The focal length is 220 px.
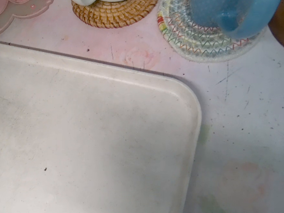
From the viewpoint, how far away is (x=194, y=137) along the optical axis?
8.64 inches

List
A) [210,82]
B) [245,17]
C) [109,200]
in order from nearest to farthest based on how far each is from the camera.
1. [245,17]
2. [109,200]
3. [210,82]

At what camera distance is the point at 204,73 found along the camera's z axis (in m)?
0.251

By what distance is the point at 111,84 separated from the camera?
0.780 ft

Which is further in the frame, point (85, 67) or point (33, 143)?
point (85, 67)

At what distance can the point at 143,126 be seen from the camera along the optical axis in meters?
0.223

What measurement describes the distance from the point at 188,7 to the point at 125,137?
0.150 metres

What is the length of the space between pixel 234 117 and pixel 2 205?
0.239 meters

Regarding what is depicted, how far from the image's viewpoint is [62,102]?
22.7 centimetres

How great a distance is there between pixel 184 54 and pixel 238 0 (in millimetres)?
58

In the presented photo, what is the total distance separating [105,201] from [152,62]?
0.144 meters

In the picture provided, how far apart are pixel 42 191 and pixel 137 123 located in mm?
114

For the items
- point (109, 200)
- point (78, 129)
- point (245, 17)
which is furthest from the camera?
point (78, 129)

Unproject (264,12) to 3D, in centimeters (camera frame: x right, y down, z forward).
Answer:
(7.1, -5.2, 16.8)

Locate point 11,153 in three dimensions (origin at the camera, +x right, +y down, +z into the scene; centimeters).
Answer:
(-13.7, 4.6, 20.1)

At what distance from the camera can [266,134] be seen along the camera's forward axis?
231mm

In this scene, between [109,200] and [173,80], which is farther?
[173,80]

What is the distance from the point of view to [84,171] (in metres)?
0.202

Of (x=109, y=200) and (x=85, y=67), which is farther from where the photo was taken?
(x=85, y=67)

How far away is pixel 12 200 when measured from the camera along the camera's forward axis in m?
0.185

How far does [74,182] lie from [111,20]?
0.175 metres

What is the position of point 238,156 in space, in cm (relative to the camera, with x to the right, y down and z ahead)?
(8.2, 4.4, 22.2)

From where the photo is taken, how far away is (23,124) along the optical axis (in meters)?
0.214
